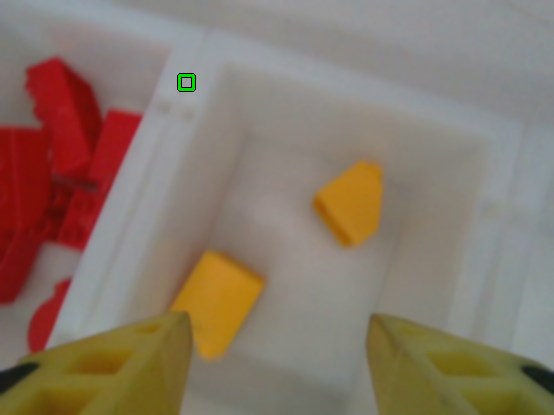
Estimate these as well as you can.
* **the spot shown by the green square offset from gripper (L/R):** 3 cm to the left
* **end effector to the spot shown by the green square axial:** 6 cm
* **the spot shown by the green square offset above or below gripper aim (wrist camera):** 6 cm up
